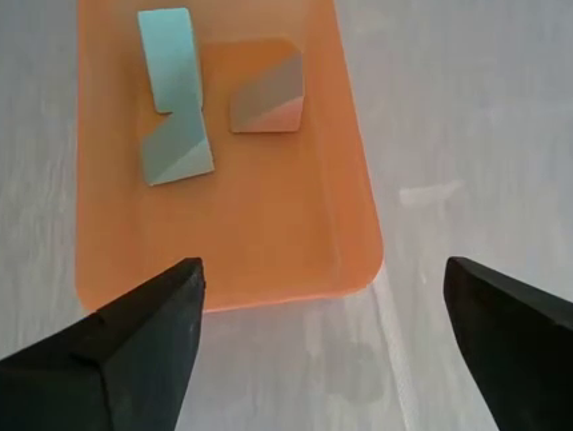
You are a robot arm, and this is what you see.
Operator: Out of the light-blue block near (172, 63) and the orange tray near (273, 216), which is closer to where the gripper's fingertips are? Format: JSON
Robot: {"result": "orange tray"}
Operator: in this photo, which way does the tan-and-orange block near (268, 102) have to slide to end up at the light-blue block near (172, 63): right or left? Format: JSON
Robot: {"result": "left"}
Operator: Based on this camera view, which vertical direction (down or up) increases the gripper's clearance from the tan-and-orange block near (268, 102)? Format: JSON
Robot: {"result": "down"}
